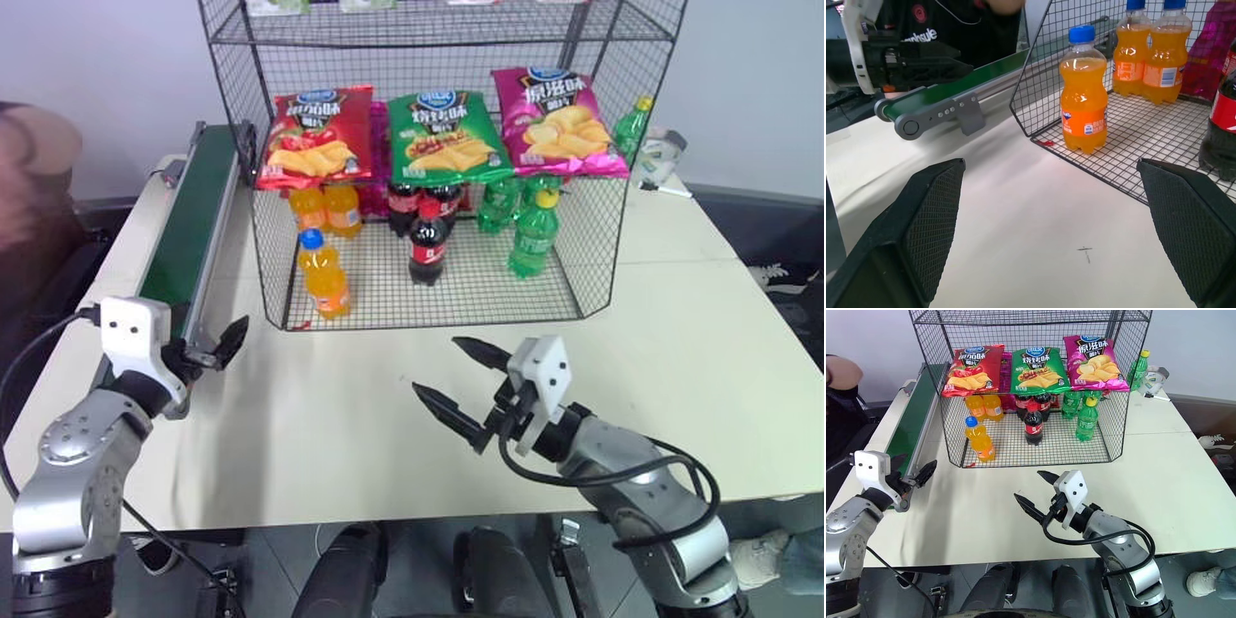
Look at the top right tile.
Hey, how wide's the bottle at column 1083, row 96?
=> 54 millimetres.
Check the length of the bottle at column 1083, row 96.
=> 162 millimetres.
